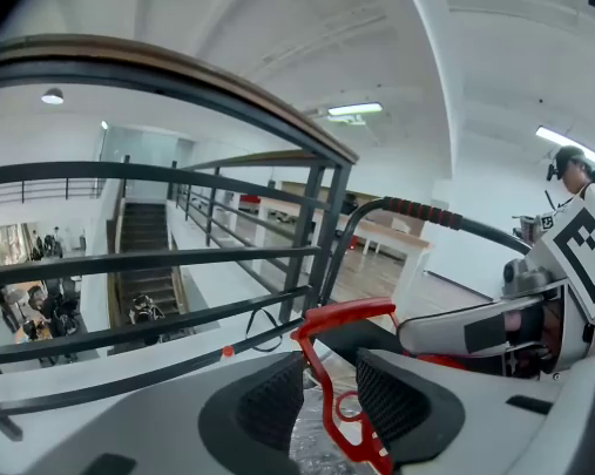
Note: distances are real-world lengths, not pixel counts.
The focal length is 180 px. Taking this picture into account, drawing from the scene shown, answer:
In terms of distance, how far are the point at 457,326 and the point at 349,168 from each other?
2.259 feet

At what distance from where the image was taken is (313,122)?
19.58 inches

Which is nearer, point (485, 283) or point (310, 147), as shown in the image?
point (310, 147)

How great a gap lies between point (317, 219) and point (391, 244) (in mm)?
439

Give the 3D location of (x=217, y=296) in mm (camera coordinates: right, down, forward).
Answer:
(-725, 501, 1510)

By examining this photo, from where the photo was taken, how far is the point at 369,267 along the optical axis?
107.73 inches

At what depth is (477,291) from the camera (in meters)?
2.447

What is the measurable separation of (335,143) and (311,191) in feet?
0.857

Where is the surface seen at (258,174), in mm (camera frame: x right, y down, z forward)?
(-1222, -1973, 5570)

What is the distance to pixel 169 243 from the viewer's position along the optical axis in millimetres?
4067

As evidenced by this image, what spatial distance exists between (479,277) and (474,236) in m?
0.873

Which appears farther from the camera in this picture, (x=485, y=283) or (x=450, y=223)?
(x=485, y=283)

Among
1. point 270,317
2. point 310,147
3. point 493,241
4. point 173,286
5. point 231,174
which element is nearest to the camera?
point 493,241

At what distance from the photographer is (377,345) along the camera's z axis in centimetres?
34.9

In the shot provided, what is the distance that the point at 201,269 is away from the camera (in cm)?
191.6

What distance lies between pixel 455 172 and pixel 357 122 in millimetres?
2341

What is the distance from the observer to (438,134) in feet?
5.630

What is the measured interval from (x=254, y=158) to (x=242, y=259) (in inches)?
35.38

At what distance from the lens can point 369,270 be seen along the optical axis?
2.613 metres

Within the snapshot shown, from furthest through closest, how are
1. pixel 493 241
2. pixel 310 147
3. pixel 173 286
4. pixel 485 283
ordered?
pixel 173 286
pixel 485 283
pixel 310 147
pixel 493 241

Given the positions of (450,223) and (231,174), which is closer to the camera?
(450,223)

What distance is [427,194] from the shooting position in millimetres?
3308

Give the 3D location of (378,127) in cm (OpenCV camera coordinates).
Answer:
(194.0, -291.1, 400.8)
